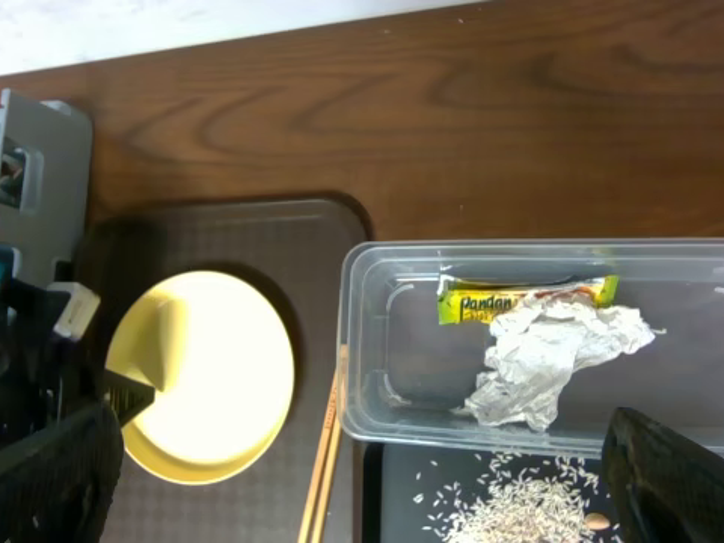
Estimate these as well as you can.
Pixel (503,236) is at a depth of 426 millimetres.
Along the camera's viewing axis, pixel (103,65) is 546 millimetres out.
The camera sees pixel (712,127) at a depth of 407 millimetres.
